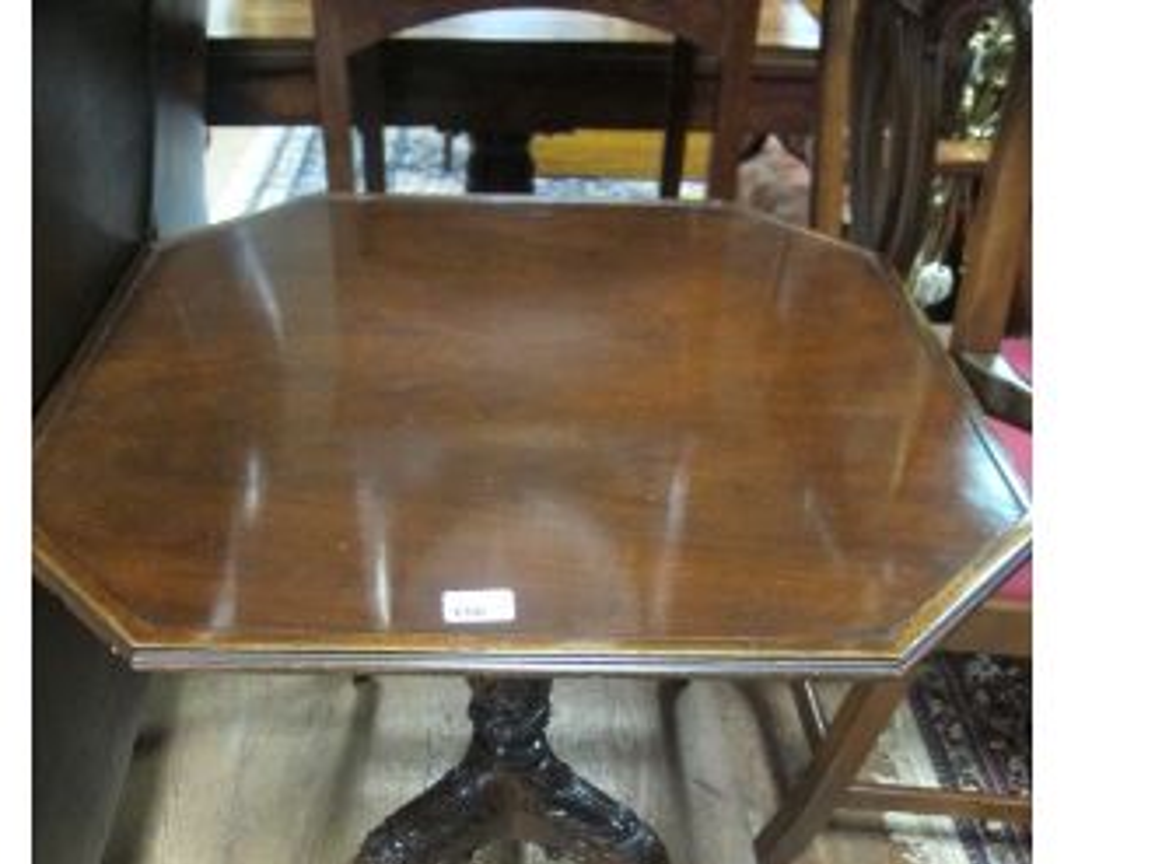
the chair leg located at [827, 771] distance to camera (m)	1.78
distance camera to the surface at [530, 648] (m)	1.16
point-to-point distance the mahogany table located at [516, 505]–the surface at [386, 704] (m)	0.82
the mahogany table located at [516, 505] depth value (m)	1.26
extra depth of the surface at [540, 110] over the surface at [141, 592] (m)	0.94
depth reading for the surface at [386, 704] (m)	2.05
